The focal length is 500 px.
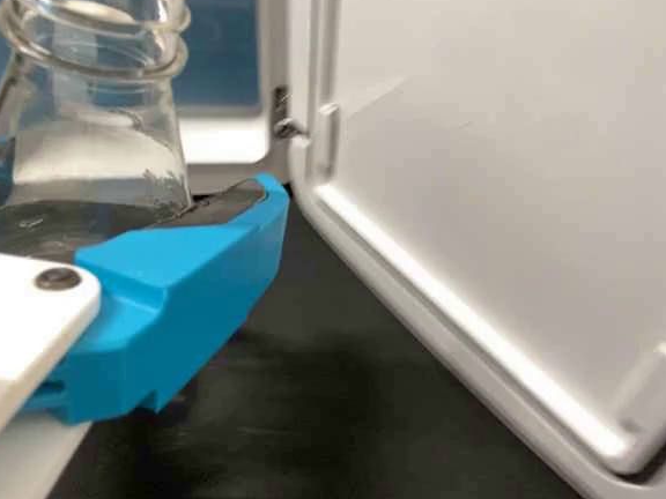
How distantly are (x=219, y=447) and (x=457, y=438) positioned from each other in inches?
3.83

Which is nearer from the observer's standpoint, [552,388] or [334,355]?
[552,388]

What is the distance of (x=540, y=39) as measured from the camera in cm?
15.4

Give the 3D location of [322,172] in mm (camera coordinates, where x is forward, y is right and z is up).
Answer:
(288, -6, 44)

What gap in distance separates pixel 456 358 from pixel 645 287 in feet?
0.31

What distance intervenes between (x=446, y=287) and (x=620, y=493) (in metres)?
0.10

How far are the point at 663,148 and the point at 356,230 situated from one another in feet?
0.51

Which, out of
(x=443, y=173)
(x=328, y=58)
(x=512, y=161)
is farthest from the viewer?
(x=328, y=58)

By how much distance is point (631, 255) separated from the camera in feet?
0.49

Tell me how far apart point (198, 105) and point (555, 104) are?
0.29 m

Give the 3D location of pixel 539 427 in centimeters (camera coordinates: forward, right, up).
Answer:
(19.4, 7.7, -6.7)

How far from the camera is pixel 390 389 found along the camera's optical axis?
22.8cm

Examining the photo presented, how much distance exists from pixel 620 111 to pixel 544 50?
0.098 feet

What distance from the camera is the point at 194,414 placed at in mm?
213

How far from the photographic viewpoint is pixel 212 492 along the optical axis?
188mm

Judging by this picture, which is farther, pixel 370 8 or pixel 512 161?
pixel 370 8

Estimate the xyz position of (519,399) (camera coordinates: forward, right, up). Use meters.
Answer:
(0.199, 0.072, -0.058)

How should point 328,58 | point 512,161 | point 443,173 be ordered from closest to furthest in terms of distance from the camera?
point 512,161, point 443,173, point 328,58

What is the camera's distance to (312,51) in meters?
0.26

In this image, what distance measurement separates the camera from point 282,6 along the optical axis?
27.4 cm

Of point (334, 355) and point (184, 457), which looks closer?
point (184, 457)

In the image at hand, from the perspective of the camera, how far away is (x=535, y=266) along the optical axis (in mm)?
181

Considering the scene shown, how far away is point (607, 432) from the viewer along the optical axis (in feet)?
0.57
